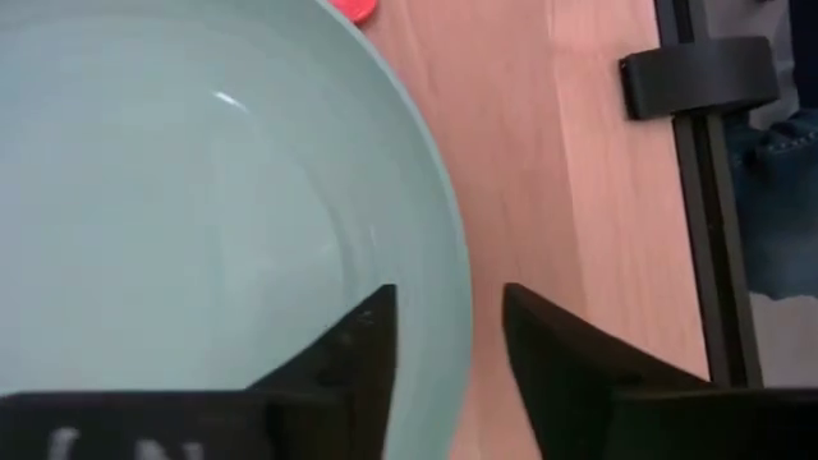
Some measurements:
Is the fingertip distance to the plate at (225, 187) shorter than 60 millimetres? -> no
